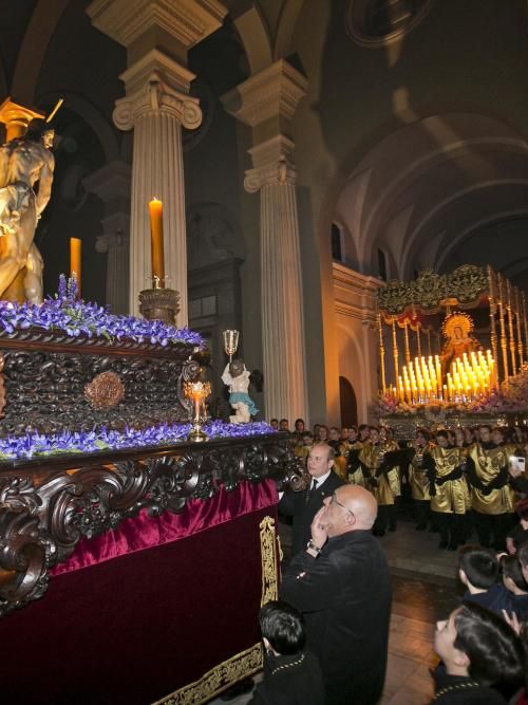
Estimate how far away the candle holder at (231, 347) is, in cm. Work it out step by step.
Edge pixels: (229, 329), (232, 359)
Actual size: about 28.6 cm
Size in the image = sqrt((232 - 229)^2 + (359 - 329)^2) = 30 px
Focal length: about 450 px
Depth = focal length * actual size / size in the image = 450 * 28.6 / 30 = 429.0 cm
